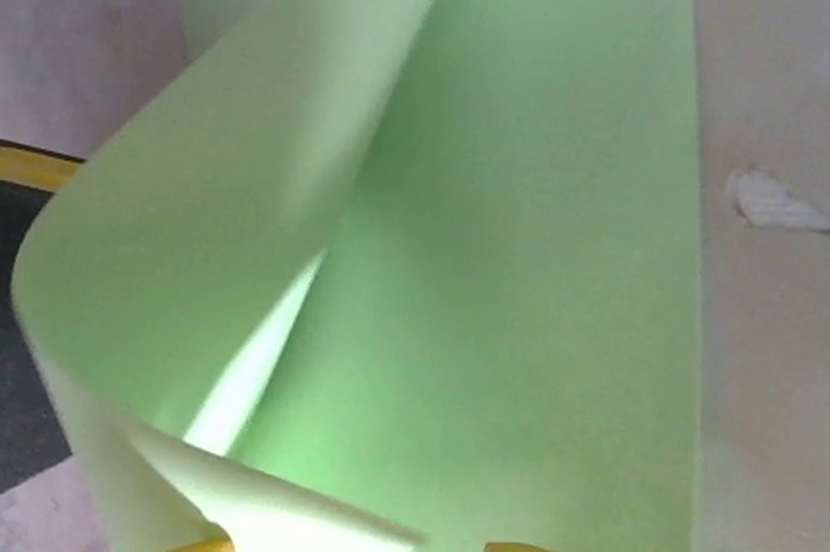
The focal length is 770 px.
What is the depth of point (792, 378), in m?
0.078
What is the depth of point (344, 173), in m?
0.116
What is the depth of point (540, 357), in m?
0.102
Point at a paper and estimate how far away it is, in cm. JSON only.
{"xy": [448, 121], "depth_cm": 10.6}
